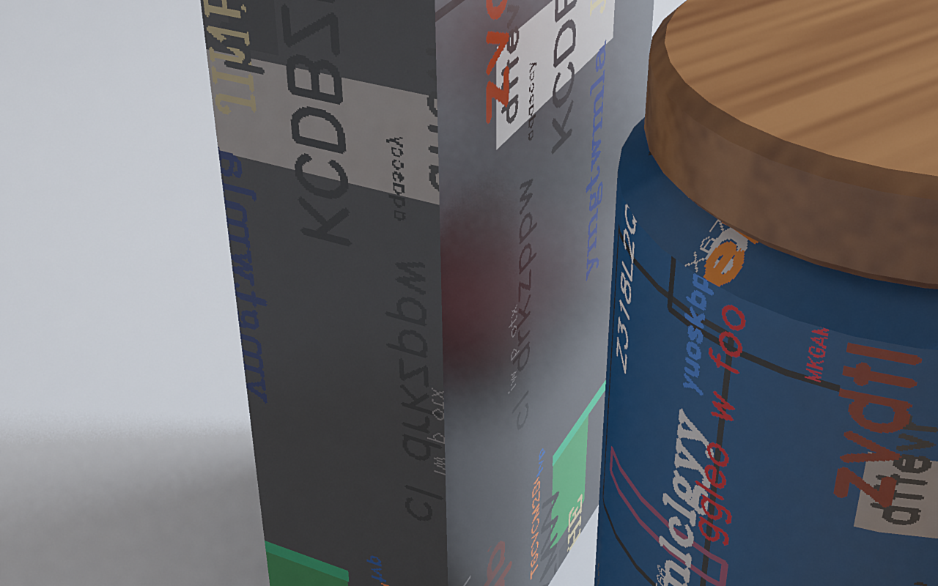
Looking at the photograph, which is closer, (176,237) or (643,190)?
(643,190)

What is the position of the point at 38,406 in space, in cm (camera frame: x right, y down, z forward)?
(-11.4, 3.0, 37.0)

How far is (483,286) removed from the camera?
0.234m

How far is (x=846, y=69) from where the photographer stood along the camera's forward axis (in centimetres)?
18.3

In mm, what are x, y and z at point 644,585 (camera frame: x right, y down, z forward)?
(27, 45, 215)

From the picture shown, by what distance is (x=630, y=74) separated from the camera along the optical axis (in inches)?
10.95

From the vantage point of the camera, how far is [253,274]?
0.775 ft

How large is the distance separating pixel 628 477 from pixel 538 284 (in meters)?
0.057

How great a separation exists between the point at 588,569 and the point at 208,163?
231 millimetres

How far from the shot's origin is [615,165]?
28.4 centimetres

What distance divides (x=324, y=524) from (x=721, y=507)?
0.093 m

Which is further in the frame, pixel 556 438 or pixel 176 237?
pixel 176 237

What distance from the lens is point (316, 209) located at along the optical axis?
0.728ft

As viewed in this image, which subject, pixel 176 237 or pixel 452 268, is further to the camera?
pixel 176 237

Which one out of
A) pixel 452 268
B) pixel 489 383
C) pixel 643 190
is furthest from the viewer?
pixel 489 383

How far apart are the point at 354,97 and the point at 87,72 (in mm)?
372

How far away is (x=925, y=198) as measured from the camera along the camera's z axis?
0.158 metres

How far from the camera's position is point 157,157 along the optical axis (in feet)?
1.604

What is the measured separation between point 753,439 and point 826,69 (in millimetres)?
49

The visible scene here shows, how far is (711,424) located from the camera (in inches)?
7.37

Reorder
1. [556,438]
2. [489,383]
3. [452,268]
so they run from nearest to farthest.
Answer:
[452,268] < [489,383] < [556,438]

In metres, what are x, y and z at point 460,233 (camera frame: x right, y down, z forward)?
(-0.001, -0.009, 0.220)
